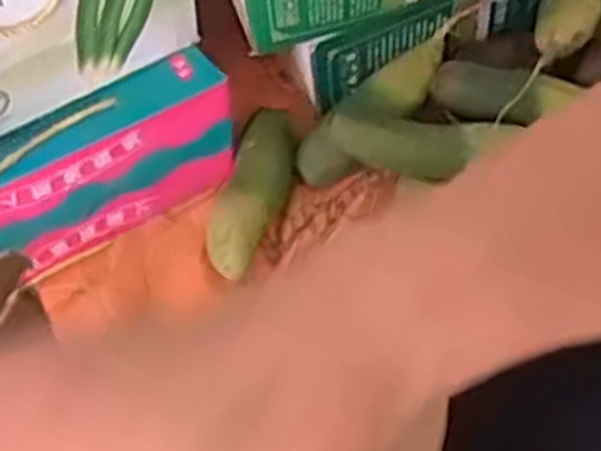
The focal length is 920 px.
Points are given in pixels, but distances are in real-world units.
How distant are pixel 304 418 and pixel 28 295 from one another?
0.19m

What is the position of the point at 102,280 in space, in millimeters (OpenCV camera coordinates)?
(-193, 54, 886)

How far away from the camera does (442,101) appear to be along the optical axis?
36.64 inches

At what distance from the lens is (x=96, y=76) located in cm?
81.5

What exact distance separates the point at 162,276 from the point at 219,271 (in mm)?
55

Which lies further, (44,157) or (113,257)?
(113,257)

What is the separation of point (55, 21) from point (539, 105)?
1.551 feet

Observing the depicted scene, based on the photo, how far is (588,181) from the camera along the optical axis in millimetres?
241

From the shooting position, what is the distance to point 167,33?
844mm

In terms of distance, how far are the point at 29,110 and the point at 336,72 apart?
0.32m

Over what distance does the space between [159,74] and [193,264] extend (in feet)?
0.60

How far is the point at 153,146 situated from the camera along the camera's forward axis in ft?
2.77

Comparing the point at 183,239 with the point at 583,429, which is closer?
the point at 583,429

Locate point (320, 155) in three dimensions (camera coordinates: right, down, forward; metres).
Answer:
(0.019, -0.070, 0.915)

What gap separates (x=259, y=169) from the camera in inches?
35.07

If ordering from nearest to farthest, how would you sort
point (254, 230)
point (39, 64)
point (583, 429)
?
point (583, 429), point (39, 64), point (254, 230)

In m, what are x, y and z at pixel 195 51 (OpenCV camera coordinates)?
(-0.098, -0.163, 0.850)

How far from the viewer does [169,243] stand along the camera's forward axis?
0.87 m

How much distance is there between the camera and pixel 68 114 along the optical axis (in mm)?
814

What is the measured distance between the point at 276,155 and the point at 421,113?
0.510 feet

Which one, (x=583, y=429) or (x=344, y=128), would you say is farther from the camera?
(x=344, y=128)

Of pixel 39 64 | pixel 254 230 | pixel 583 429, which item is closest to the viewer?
pixel 583 429

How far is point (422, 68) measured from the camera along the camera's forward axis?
3.124ft
